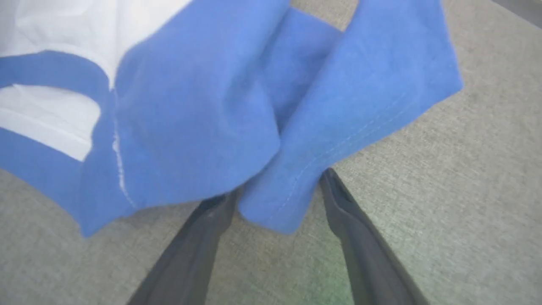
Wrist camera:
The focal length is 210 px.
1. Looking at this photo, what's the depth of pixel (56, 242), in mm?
88
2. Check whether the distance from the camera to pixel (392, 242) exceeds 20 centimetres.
no
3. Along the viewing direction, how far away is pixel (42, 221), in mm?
90
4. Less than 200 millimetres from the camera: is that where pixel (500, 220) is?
yes
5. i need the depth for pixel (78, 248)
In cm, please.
8.8
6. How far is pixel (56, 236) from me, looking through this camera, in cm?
8.9
